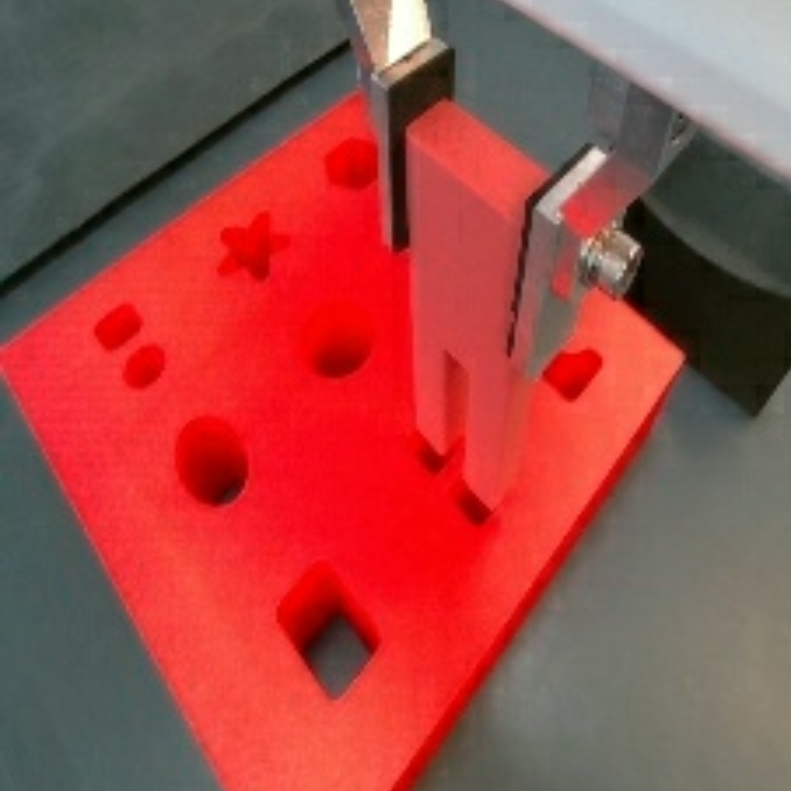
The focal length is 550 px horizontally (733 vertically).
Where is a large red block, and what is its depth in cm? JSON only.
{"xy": [225, 418], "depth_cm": 23.6}
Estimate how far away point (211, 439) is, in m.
0.244
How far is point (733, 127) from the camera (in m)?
0.068
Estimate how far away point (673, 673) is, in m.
0.241
